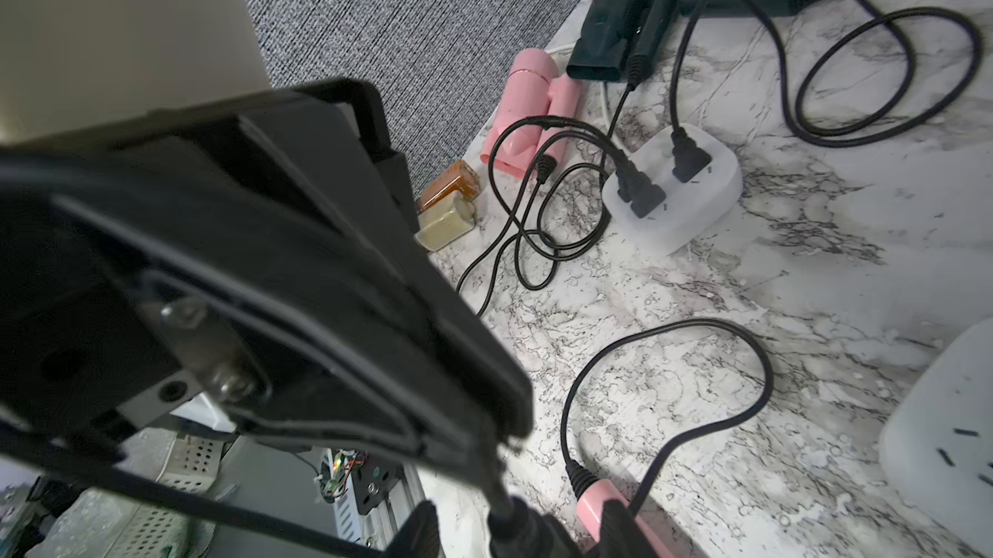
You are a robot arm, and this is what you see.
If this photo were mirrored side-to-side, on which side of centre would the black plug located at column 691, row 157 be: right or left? left
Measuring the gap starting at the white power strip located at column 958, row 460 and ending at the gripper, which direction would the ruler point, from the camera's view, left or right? left
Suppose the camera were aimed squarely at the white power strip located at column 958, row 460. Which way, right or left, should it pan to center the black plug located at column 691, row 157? left
